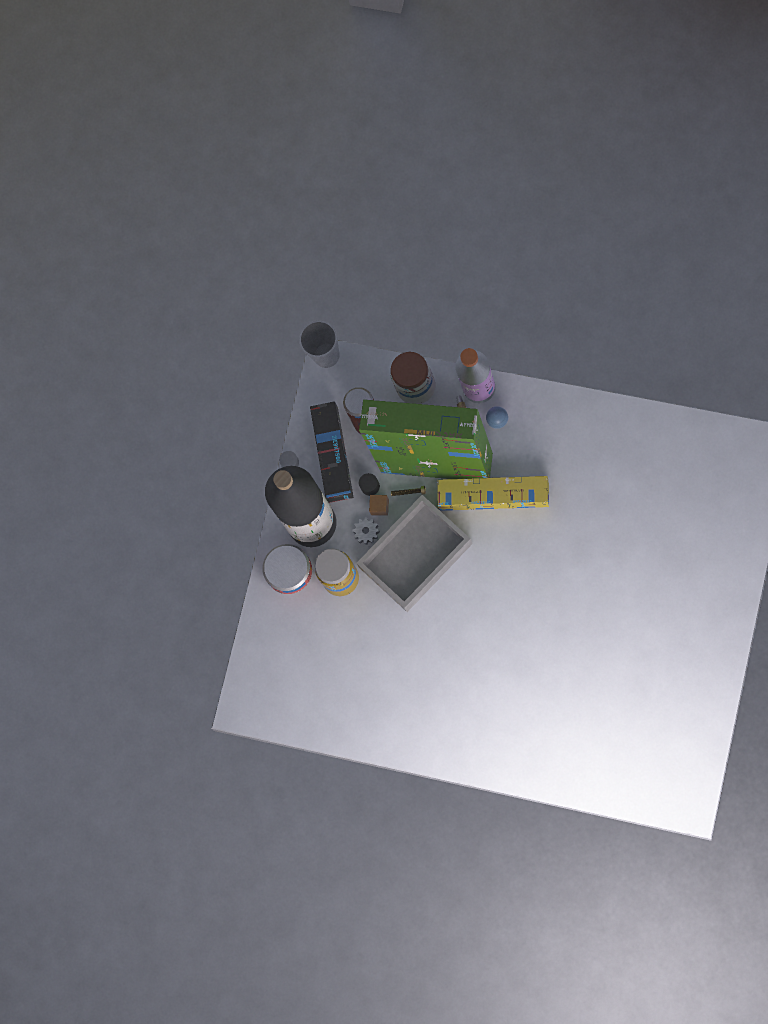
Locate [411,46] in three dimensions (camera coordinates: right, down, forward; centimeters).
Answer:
(6.2, -105.4, 571.9)

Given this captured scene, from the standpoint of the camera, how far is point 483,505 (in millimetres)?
4442

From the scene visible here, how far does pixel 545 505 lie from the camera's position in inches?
174.88

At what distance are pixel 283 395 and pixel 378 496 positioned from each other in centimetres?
113.3

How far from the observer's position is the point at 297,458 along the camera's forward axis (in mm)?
4521

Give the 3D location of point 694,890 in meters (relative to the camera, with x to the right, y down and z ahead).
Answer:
(0.637, 0.776, 5.179)

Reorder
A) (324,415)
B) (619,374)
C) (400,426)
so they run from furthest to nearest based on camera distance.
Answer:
1. (619,374)
2. (324,415)
3. (400,426)

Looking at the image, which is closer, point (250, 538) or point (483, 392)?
point (483, 392)

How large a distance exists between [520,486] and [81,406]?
1505 millimetres

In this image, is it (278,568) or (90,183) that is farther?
(90,183)

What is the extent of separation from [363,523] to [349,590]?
12.6 centimetres

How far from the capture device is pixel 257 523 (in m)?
5.49

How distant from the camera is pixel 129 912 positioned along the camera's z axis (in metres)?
5.32

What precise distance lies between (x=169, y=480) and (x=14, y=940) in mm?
1044

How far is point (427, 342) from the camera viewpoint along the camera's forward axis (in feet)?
18.19

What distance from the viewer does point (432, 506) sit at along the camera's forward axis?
14.574 ft

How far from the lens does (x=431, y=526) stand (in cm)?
447.0
